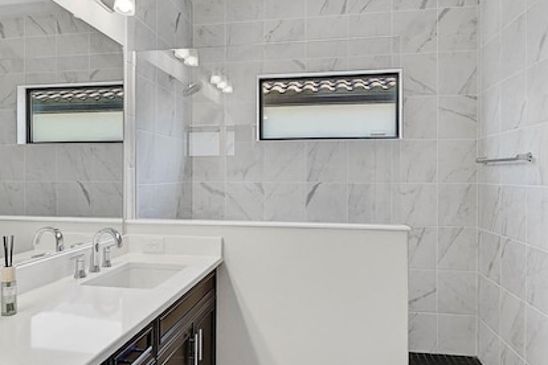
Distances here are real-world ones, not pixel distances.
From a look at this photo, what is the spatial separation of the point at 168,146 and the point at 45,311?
1.44 metres

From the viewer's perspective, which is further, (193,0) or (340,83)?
(193,0)

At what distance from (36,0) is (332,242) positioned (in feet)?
5.39

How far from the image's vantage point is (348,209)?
310 cm

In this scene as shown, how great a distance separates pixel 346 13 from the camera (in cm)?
336

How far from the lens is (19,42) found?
5.30 ft

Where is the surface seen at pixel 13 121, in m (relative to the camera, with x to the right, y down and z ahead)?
(-0.96, -0.23, 1.61)

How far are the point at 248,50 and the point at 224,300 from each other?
1.56 meters

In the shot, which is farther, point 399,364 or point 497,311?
point 497,311

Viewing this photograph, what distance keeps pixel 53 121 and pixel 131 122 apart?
24.7 inches

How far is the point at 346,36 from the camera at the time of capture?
3348 millimetres

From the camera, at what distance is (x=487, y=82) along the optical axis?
3.02 metres

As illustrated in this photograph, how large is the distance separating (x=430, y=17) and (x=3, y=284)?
311 centimetres

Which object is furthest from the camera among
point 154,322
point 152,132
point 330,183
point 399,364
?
point 330,183

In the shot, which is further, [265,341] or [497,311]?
[497,311]

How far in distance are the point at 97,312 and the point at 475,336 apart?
2757mm

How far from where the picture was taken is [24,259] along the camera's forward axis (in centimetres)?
169

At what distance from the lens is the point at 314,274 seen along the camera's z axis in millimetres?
2190

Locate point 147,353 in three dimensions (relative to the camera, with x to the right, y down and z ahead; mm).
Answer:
(-410, 553, 1437)

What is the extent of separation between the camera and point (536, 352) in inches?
92.0

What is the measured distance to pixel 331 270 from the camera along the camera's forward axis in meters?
2.18

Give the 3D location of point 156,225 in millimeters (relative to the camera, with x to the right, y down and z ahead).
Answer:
(-617, 225, 2333)

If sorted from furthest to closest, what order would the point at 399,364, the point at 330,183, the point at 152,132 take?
the point at 330,183 > the point at 152,132 > the point at 399,364
